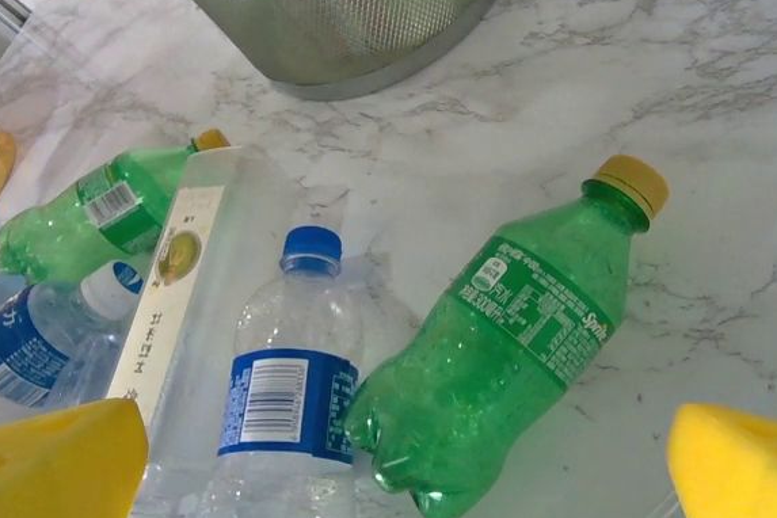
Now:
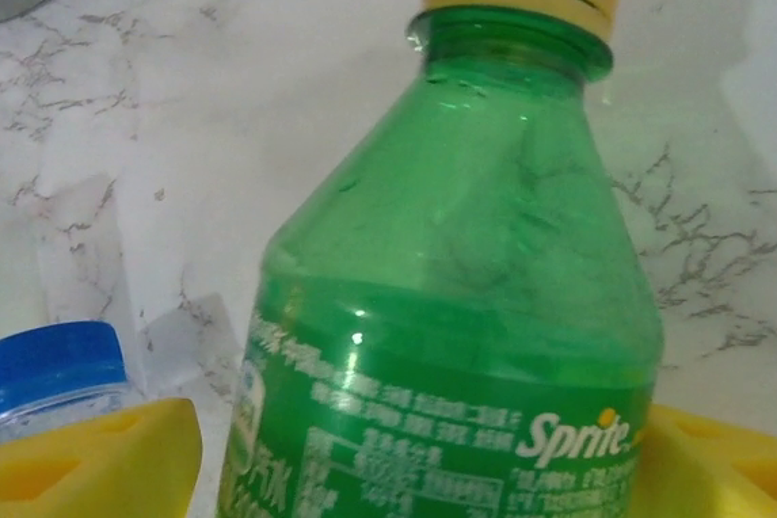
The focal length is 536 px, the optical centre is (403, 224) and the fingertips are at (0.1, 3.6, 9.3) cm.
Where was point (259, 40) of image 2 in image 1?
[450, 150]
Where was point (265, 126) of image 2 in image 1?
[440, 187]
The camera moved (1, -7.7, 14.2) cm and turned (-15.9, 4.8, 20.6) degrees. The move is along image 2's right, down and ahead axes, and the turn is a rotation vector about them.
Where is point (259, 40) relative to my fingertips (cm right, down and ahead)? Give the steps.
Same point in image 1: (450, 150)
Lens distortion: small
Without the rotation = (450, 150) rotated by (15.9, -4.8, -20.6) degrees = (348, -13)
Disparity in x = 348 - 259 = 89 px
Pixels from centre = 348 - 403 = -55 px
Depth = (focal length * move right - pixels from centre * move ahead) / disparity = (536 * 1 - (-55) * 14.2) / 89 = (536 - (-781)) / 89 = 1317 / 89 = 14.8 cm
Right of the camera = (x - centre x) * depth / focal length = (259 - 403) * 14.8 / 536 = -4.0 cm
Down from the camera = (y - centre y) * depth / focal length = (40 - 224) * 14.8 / 536 = -5.1 cm
From the fingertips = (right, down, depth) - fingertips = (-4.0, -5.1, 14.8) - (0.1, 3.6, 9.3) = (-4.1, -8.7, 5.5) cm
Would the fingertips close on that exact spot? no
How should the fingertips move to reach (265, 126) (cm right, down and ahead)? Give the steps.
Same point in image 1: (440, 187)
Lens distortion: small
Without the rotation = (440, 187) rotated by (15.9, -4.8, -20.6) degrees = (353, 31)
Disparity in y = 31 - 126 = -95 px
Pixels from centre = 31 - 224 = -193 px
Depth = (focal length * move down - pixels from centre * move ahead) / disparity = (536 * (-7.7) - (-193) * 14.2) / (-95) = (-4127.2 - (-2740.6)) / (-95) = -1386.6 / (-95) = 14.6 cm
Right of the camera = (x - centre x) * depth / focal length = (265 - 403) * 14.6 / 536 = -3.8 cm
Down from the camera = (y - centre y) * depth / focal length = (126 - 224) * 14.6 / 536 = -2.7 cm
From the fingertips = (right, down, depth) - fingertips = (-3.8, -2.7, 14.6) - (0.1, 3.6, 9.3) = (-3.9, -6.3, 5.3) cm
Would the fingertips close on that exact spot? no
